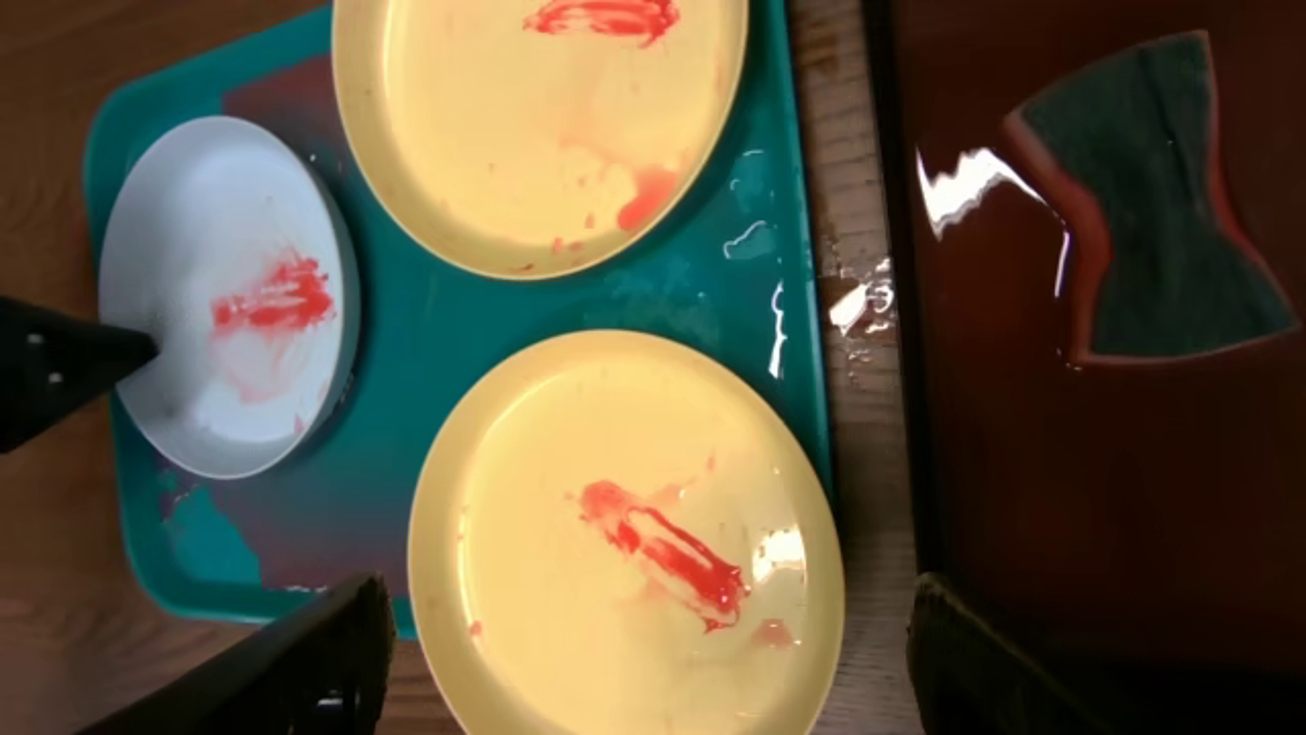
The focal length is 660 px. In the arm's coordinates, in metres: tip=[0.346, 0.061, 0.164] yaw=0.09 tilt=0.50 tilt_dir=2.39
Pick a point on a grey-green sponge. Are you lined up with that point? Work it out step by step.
Grey-green sponge: pixel (1164, 194)
Spot straight below the gripper: (792, 441)
Gap right in the image ≈ 0.111 m
Gap up in the image ≈ 0.082 m
Image right, in the arm's axes = (cos(yaw), sin(yaw)) = (cos(0.09), sin(0.09)) = (0.996, 0.090)
Image up, in the arm's axes = (-sin(yaw), cos(yaw)) = (-0.090, 0.996)
Move = gap right × image right + gap up × image up = 0.111 × (0.996, 0.090) + 0.082 × (-0.090, 0.996) = (0.103, 0.092) m
New position = tip + move = (0.346, 0.061) + (0.103, 0.092) = (0.449, 0.153) m
Length of the move = √(0.103² + 0.092²) = 0.138 m
Lined up (within 0.02 m)? 0.138 ≥ 0.02, so no
